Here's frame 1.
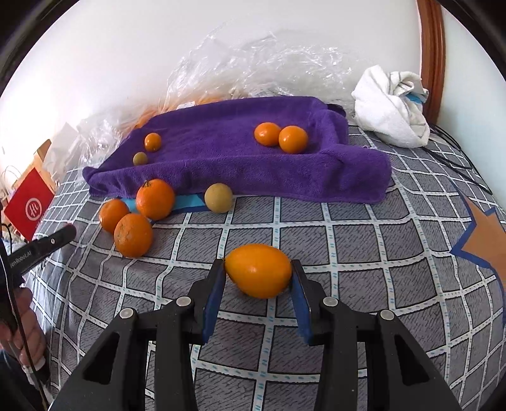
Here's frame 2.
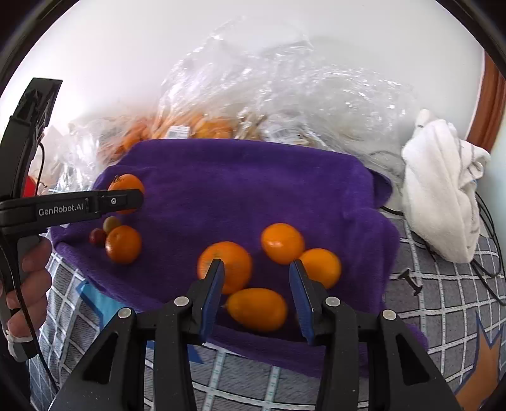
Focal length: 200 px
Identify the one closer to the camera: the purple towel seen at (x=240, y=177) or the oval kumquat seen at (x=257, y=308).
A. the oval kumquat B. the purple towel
A. the oval kumquat
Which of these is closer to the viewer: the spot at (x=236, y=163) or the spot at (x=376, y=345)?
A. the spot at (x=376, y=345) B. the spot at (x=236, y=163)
A. the spot at (x=376, y=345)
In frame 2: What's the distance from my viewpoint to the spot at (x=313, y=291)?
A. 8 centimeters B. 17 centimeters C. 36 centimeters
A. 8 centimeters
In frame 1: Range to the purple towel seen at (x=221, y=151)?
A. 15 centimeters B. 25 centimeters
B. 25 centimeters
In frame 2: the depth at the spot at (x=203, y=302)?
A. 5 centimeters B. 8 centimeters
B. 8 centimeters
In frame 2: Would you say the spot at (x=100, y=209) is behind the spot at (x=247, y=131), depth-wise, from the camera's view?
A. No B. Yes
A. No
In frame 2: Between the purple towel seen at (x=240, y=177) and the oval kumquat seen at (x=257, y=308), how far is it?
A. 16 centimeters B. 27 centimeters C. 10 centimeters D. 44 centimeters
A. 16 centimeters
